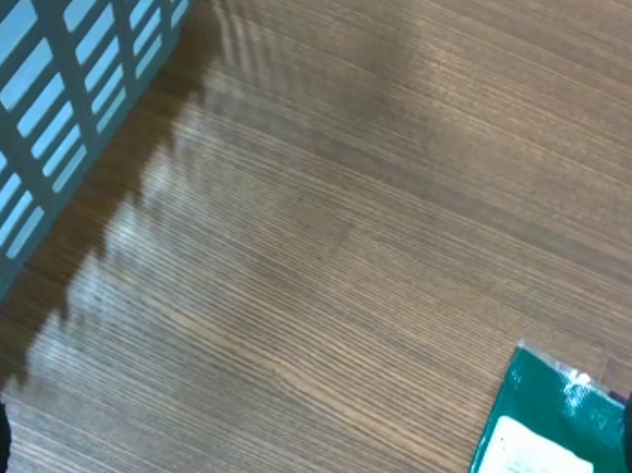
**Question:** What's the camera depth reading for pixel <67, 28>, in millimetres?
**Answer:** 212

**Question:** What's the camera depth reading for pixel <561, 98>, in millimetres?
**Answer:** 392

**Question:** What's the camera depth reading for pixel <205, 188>, in millimetres?
**Answer:** 347

**Question:** What's the camera depth reading for pixel <623, 118>, in millimetres?
**Answer:** 393

**Question:** What's the camera depth reading for pixel <476, 35>, in millimetres?
**Answer:** 400

**Question:** What's the camera depth reading for pixel <476, 113>, in millimetres?
**Answer:** 381

